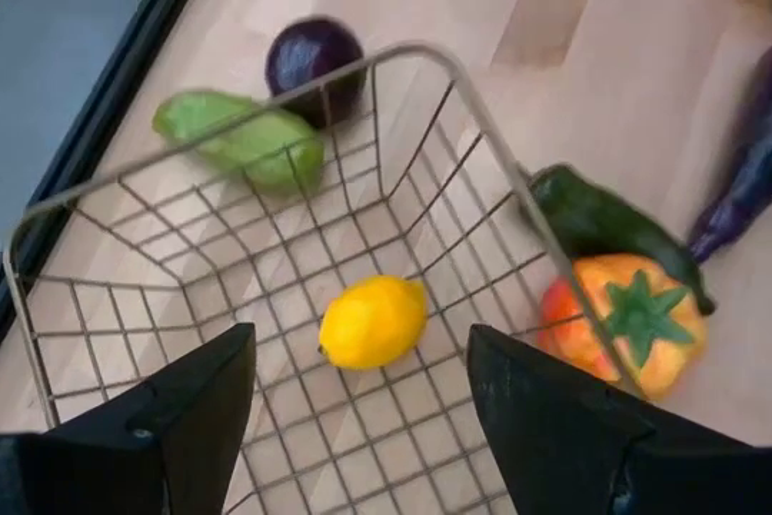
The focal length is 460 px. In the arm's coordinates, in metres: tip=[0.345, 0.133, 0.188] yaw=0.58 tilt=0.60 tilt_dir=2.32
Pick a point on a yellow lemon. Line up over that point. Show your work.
Yellow lemon: pixel (373, 321)
Where the gripper would land: (375, 361)
Gap right in the picture ≈ 0.000 m
Gap up in the picture ≈ 0.022 m
Picture right, in the arm's axes = (cos(yaw), sin(yaw)) = (cos(0.58), sin(0.58)) = (0.836, 0.548)
Picture up, in the arm's axes = (-sin(yaw), cos(yaw)) = (-0.548, 0.836)
Move = gap right · picture right + gap up · picture up = 0.000 · (0.836, 0.548) + 0.022 · (-0.548, 0.836) = (-0.012, 0.018) m
Goal = tip + move = (0.345, 0.133) + (-0.012, 0.018) = (0.333, 0.151) m
Length of the move = √((-0.012)² + 0.018²) = 0.022 m
Lined up before moving (within 0.02 m)? 0.022 ≥ 0.02, so no
